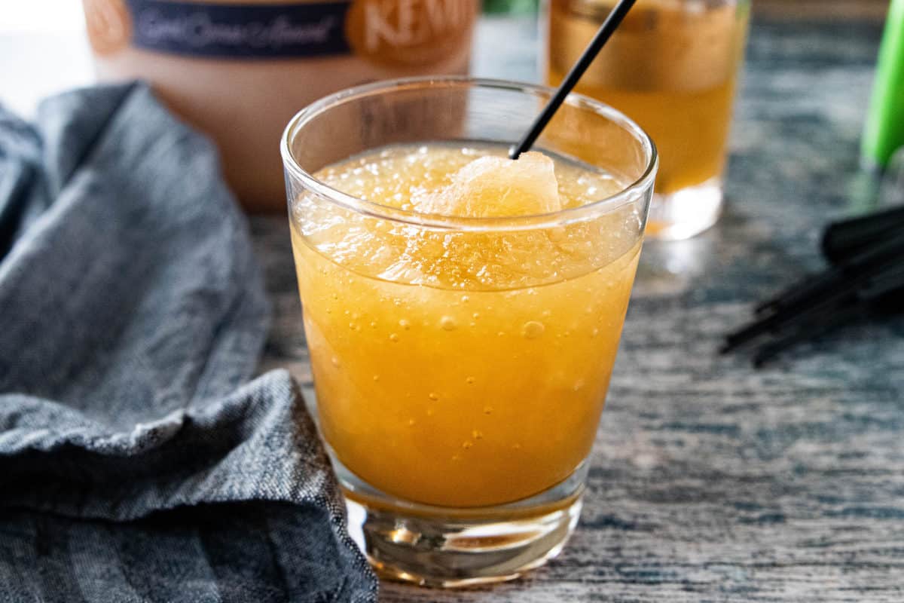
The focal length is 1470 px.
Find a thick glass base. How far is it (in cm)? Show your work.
Pixel: (460, 534)
Edge pixels: (352, 536), (572, 529)
Size in the image = sqrt((572 - 352)^2 + (536 - 529)^2) = 220 px
Real size: about 5.2 cm
Distance from the camera = focal length * real size / size in the image = 1470 * 5.2 / 220 = 34.7 cm
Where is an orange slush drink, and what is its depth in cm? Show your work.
Pixel: (462, 320)
Edge pixels: (451, 504), (473, 146)
Size in the image = sqrt((473 - 451)^2 + (504 - 146)^2) = 359 px
Real size: about 8.0 cm
Distance from the camera = focal length * real size / size in the image = 1470 * 8.0 / 359 = 32.8 cm
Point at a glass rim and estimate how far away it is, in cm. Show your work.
Pixel: (447, 218)
Edge pixels: (279, 148), (654, 170)
Size in the image = sqrt((654 - 279)^2 + (170 - 148)^2) = 376 px
Real size: about 8.2 cm
Distance from the camera = focal length * real size / size in the image = 1470 * 8.2 / 376 = 32.1 cm
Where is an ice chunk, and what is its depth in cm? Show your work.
Pixel: (499, 188)
Edge pixels: (421, 200), (555, 179)
Size in the image = sqrt((555 - 421)^2 + (200 - 179)^2) = 136 px
Real size: about 3.0 cm
Distance from the camera = focal length * real size / size in the image = 1470 * 3.0 / 136 = 32.4 cm
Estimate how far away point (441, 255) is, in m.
0.31
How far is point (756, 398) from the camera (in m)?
0.42
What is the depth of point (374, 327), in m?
0.32
